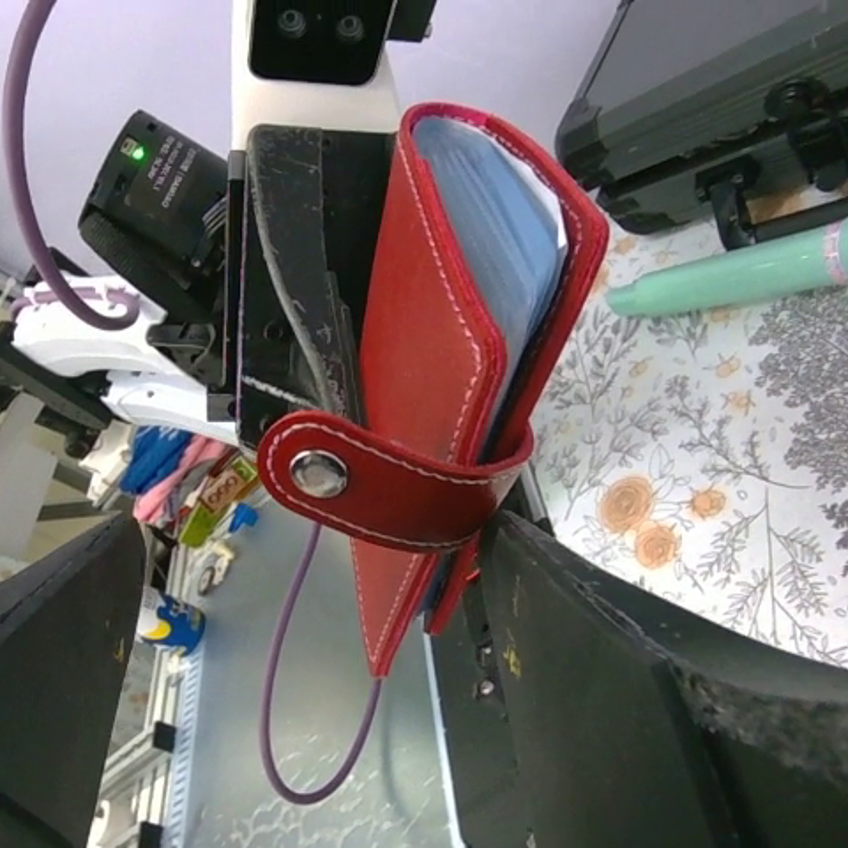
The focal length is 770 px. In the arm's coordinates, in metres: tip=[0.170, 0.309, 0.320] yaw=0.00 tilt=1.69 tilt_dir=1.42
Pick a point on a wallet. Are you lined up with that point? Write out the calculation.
Wallet: at (431, 354)
Where the gripper would land, going straight down: (400, 575)
Error right in the picture ≈ 0.040 m
Error up in the picture ≈ 0.008 m
Picture right, in the arm's axes = (cos(yaw), sin(yaw)) = (cos(0.00), sin(0.00)) = (1.000, 0.000)
Picture up, in the arm's axes = (-sin(yaw), cos(yaw)) = (0.000, 1.000)
Move = error right × picture right + error up × picture up = 0.040 × (1.000, 0.000) + 0.008 × (0.000, 1.000) = (0.040, 0.008) m
Target = tip + move = (0.170, 0.309) + (0.040, 0.008) = (0.210, 0.317) m
Length of the move = √(0.040² + 0.008²) = 0.041 m
Lined up (within 0.02 m)? 0.041 ≥ 0.02, so no
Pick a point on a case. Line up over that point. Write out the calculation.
Case: at (797, 87)
Where the gripper would land, going straight down: (400, 575)
Error right in the picture ≈ 0.161 m
Error up in the picture ≈ 0.350 m
Picture right, in the arm's axes = (cos(yaw), sin(yaw)) = (cos(0.00), sin(0.00)) = (1.000, 0.000)
Picture up, in the arm's axes = (-sin(yaw), cos(yaw)) = (0.000, 1.000)
Move = error right × picture right + error up × picture up = 0.161 × (1.000, 0.000) + 0.350 × (0.000, 1.000) = (0.161, 0.350) m
Target = tip + move = (0.170, 0.309) + (0.161, 0.350) = (0.331, 0.659) m
Length of the move = √(0.161² + 0.350²) = 0.385 m
Already lined up (within 0.02 m)? 0.385 ≥ 0.02, so no
